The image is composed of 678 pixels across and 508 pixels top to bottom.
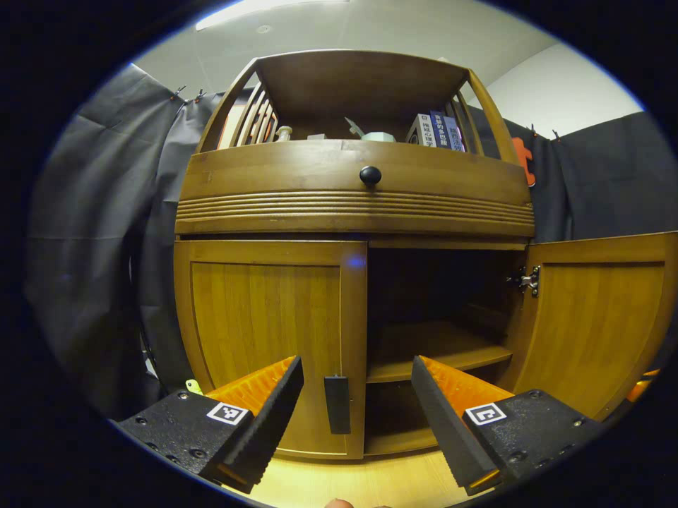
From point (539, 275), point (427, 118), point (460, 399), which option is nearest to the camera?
point (460, 399)

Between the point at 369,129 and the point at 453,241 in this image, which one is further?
the point at 369,129

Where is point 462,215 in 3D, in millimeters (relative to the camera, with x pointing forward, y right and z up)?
(254, 156, 57)

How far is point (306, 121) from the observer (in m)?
0.596

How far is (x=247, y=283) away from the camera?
260mm

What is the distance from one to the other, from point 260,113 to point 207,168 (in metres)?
0.383

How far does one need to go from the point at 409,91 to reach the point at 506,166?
0.400 metres

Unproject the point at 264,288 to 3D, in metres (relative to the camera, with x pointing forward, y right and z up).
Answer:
(0.260, -0.091, -0.047)

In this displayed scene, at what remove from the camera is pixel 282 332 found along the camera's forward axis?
0.261 m

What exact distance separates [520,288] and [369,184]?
0.963 ft

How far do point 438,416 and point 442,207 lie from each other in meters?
0.252

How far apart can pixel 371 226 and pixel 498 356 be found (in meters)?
0.308

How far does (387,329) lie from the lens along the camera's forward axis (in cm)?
51.8

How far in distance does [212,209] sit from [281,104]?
0.535 m

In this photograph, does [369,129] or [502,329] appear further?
[369,129]

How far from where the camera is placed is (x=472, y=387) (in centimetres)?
8.4

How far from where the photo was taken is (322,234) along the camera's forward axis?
0.263m

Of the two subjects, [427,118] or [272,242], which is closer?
[272,242]

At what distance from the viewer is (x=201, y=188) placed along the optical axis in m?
0.259

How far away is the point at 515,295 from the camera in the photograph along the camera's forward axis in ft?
0.915

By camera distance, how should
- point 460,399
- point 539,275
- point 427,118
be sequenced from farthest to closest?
point 427,118 > point 539,275 > point 460,399

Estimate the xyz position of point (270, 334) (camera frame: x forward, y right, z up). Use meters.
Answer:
(0.261, -0.088, -0.115)

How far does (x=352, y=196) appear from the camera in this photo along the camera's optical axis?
25.7 centimetres
